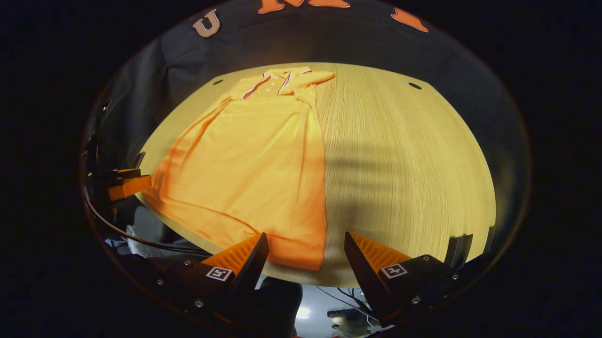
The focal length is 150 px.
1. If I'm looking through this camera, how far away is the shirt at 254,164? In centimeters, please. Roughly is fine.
about 20 cm
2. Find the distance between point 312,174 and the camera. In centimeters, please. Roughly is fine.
about 19 cm
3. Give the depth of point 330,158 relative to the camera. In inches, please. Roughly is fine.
about 8 in
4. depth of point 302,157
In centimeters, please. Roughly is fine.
about 20 cm
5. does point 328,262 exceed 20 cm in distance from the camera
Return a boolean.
false
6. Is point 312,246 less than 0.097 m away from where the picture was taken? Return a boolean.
false
